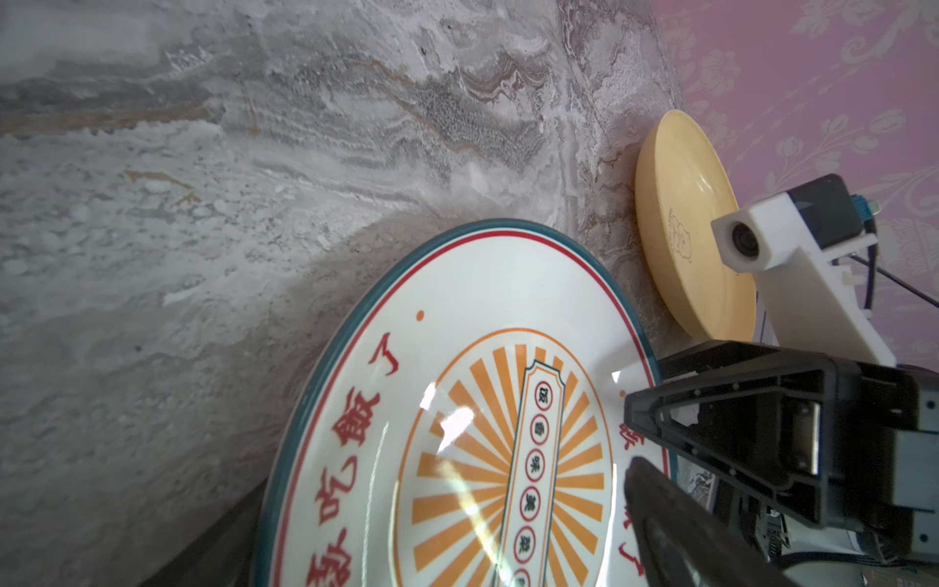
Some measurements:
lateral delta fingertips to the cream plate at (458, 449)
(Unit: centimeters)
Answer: left 0.2
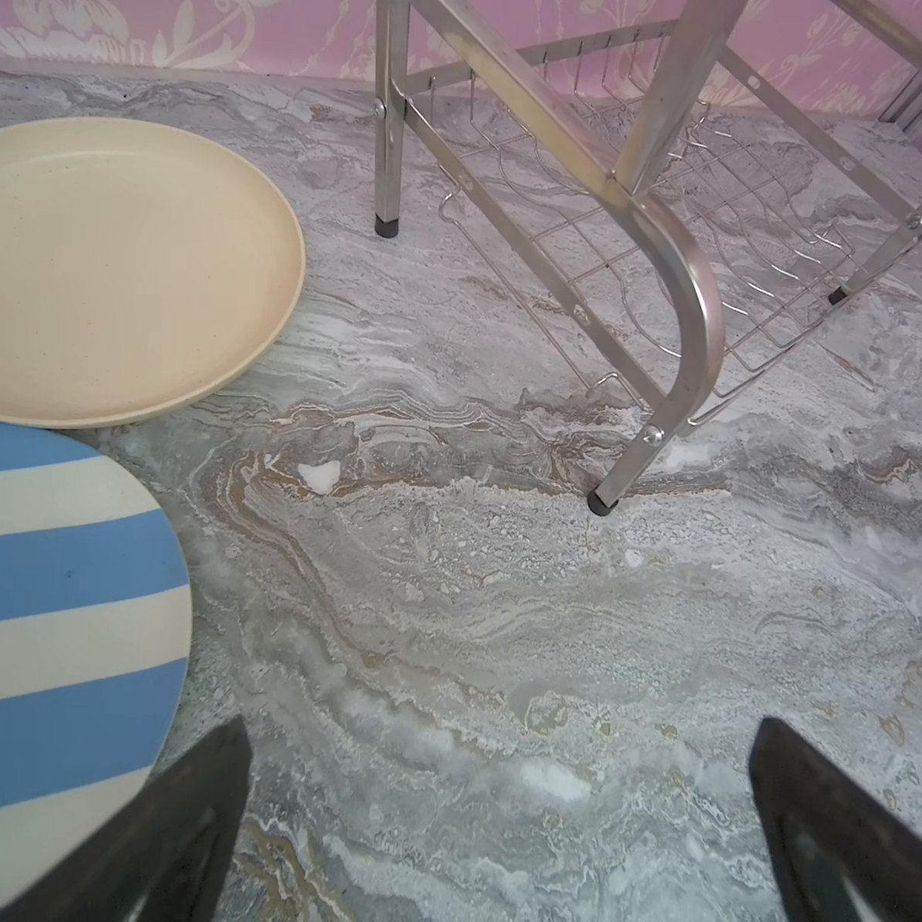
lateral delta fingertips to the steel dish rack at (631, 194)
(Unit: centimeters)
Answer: right 5.0
